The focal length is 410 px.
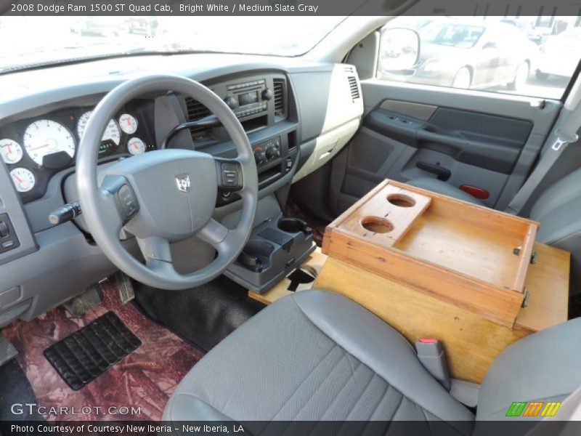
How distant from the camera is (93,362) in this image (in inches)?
60.7

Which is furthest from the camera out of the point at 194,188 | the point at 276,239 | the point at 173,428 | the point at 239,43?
the point at 239,43

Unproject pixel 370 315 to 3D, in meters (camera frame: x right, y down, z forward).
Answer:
(0.23, 0.29, 1.21)

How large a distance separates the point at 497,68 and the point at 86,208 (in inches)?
81.0

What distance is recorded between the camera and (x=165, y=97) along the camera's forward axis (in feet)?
4.15

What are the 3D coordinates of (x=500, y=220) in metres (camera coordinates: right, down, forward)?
(0.68, 0.01, 1.33)

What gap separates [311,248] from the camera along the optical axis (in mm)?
1947

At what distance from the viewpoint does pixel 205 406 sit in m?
0.94

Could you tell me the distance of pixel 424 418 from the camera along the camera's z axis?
38.0 inches

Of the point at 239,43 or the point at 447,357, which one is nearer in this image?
the point at 447,357

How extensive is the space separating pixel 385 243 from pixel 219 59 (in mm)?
1023

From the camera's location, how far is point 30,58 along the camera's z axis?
138cm

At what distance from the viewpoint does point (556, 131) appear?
1712 mm

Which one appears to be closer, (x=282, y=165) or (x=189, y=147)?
(x=189, y=147)

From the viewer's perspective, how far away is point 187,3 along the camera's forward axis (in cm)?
163

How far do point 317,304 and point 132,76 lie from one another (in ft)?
2.91

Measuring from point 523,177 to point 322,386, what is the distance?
1.55 metres

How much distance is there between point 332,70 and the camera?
207 cm

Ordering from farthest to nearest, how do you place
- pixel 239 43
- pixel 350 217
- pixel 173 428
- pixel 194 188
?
1. pixel 239 43
2. pixel 350 217
3. pixel 194 188
4. pixel 173 428

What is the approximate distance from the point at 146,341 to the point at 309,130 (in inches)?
45.5

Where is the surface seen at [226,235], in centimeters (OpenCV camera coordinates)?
(-19, 5, 122)

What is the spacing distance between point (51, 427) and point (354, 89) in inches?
78.8

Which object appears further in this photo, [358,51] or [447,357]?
[358,51]
